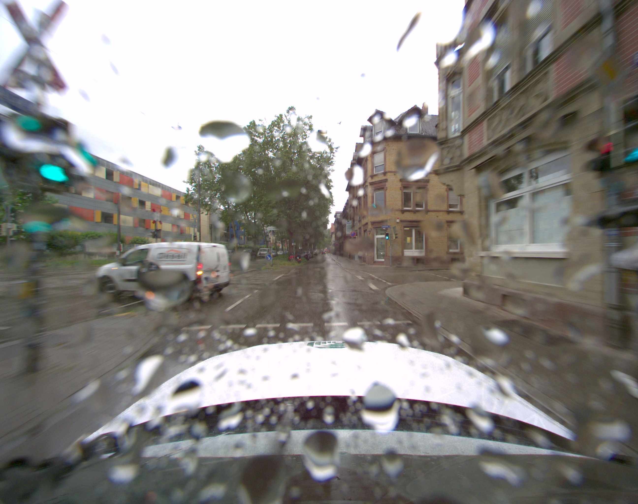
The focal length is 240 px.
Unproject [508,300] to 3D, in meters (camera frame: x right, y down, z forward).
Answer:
(4.20, 1.11, 5.42)

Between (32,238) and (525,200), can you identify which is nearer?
(525,200)

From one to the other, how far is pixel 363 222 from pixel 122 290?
21203 mm

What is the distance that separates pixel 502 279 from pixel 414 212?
1651cm

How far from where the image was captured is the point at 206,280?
713cm

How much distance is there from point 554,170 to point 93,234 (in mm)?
33924

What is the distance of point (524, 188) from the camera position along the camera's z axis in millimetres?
5162

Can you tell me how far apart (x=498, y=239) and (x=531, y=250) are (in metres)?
1.22

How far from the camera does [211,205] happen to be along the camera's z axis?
29627 mm

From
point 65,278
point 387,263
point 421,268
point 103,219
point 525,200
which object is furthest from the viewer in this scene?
point 103,219

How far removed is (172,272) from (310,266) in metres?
17.8

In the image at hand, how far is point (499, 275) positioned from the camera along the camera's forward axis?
559 centimetres

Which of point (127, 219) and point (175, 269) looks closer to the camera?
point (175, 269)

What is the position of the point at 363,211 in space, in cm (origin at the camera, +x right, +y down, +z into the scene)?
(427, -408, 2525)

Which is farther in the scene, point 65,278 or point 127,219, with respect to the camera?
point 127,219

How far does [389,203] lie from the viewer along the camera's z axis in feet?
68.4

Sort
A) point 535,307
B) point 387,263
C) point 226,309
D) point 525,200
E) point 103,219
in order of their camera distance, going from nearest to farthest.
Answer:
point 535,307 < point 525,200 < point 226,309 < point 387,263 < point 103,219

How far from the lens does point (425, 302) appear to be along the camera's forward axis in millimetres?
6606

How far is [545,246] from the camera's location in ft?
15.3

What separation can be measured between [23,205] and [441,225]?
35.3m

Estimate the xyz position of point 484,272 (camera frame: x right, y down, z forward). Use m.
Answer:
(4.11, 0.54, 6.10)

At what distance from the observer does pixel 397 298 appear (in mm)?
7492

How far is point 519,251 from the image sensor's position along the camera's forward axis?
4923mm
